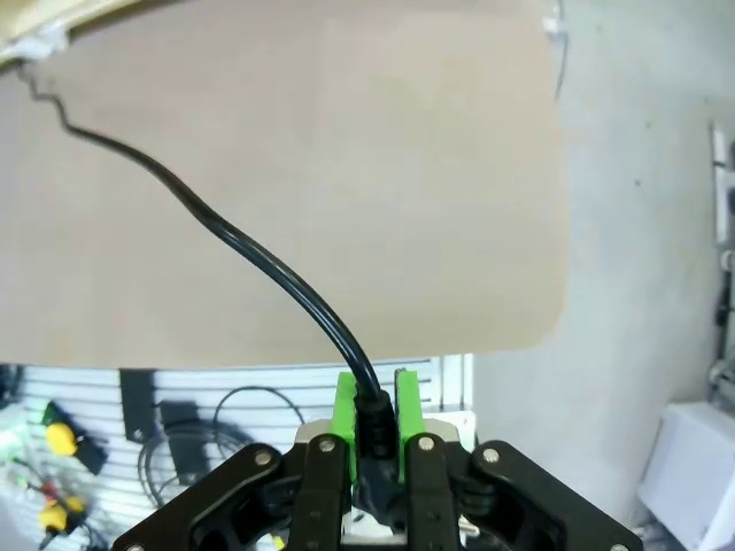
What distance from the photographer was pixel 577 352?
1.343m

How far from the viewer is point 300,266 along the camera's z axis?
1.316 ft

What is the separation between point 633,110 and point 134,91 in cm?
155.2

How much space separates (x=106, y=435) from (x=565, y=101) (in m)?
1.569

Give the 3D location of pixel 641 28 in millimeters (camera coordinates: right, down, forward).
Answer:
(1078, -1014, 1164)

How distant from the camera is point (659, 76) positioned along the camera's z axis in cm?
119.4

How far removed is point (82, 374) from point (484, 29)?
74.9 cm

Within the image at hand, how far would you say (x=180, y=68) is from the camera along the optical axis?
0.371 m

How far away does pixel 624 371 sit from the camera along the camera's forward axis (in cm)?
134.8

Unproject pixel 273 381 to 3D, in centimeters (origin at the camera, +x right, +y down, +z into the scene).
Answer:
(-13.3, 13.7, 57.0)

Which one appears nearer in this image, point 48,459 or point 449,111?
point 449,111

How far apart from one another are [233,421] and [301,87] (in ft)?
1.516

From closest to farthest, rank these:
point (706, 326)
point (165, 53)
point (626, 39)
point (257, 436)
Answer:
point (165, 53)
point (257, 436)
point (626, 39)
point (706, 326)

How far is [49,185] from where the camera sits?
38.6cm

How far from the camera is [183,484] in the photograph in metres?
0.578

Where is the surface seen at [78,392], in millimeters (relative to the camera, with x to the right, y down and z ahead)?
(-489, 181, 570)

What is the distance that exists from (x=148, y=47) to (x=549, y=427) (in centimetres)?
157.2

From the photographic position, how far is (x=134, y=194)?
0.390 m

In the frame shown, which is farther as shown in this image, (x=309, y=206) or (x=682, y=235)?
(x=682, y=235)

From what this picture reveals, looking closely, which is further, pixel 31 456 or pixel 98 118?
pixel 31 456

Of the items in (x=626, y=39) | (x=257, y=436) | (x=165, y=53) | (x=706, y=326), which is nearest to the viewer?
(x=165, y=53)

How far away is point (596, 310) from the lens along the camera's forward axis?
1323 millimetres

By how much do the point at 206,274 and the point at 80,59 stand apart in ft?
1.057
